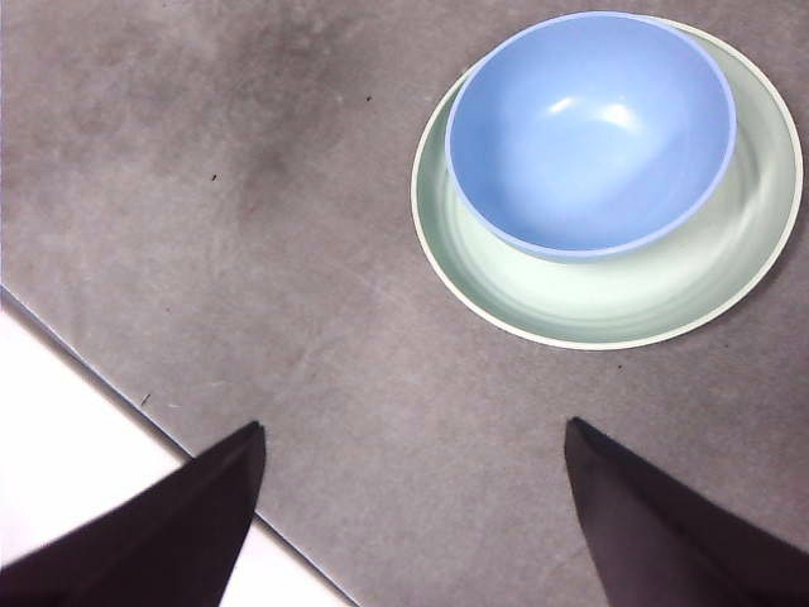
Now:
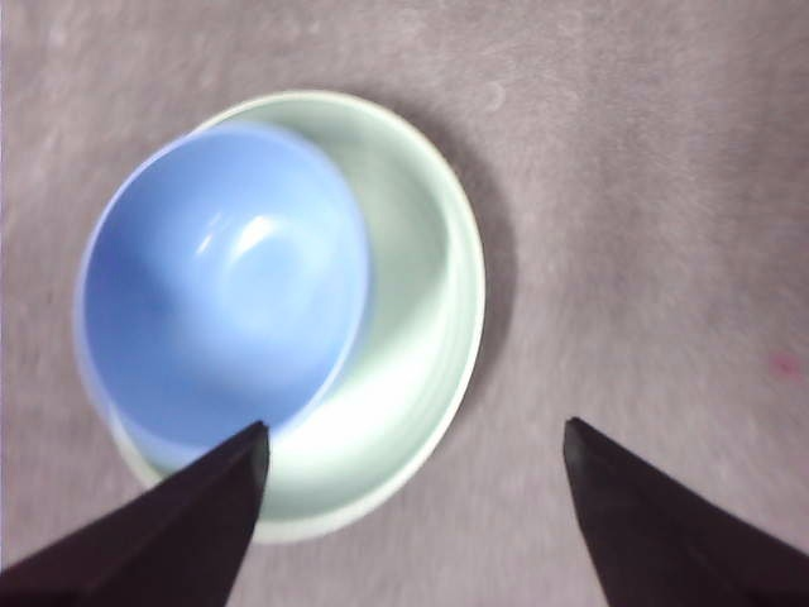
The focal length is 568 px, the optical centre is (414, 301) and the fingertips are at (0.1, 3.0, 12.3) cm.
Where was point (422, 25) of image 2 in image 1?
[795, 21]
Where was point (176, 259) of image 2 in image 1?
[521, 109]
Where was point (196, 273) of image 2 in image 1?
[529, 126]
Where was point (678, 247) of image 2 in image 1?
out of view
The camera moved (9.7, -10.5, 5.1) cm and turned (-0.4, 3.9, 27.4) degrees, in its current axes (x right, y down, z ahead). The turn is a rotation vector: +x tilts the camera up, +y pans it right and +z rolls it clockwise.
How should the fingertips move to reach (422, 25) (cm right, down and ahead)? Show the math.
Same point in image 1: (795, 21)
Lens distortion: small
Without the rotation = (795, 21) rotated by (0.4, -3.9, -27.4) degrees = (580, -106)
Shift in x = 580 - 422 = 158 px
Pixels from centre = 580 - 414 = 166 px
Depth = (focal length × move right - pixels from centre × move ahead) / shift = (568 × 9.7 - 166 × 5.1) / 158 = (5509.6 - 846.6) / 158 = 4663 / 158 = 29.5 cm
Right of the camera = (x - centre x) × depth / focal length = (422 - 414) × 29.5 / 568 = 0.4 cm
Down from the camera = (y - centre y) × depth / focal length = (25 - 301) × 29.5 / 568 = -14.3 cm
From the fingertips = (right, down, depth) - fingertips = (0.4, -14.3, 29.5) - (0.1, 3.0, 12.3) = (0.3, -17.3, 17.2) cm
Is that point where the fingertips would close? no
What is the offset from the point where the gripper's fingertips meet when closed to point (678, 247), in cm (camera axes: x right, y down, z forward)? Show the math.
Same point in image 1: out of view, so can't triangulate
Estimated depth ≈ 24.1 cm
Right of the camera = (x - centre x) × depth / focal length = (678 - 414) × 24.1 / 568 = 11.2 cm
Down from the camera = (y - centre y) × depth / focal length = (247 - 301) × 24.1 / 568 = -2.3 cm
From the fingertips = (right, down, depth) - fingertips = (11.2, -2.3, 24.1) - (0.1, 3.0, 12.3) = (11.1, -5.3, 11.8) cm
Is that point where the fingertips would close? no
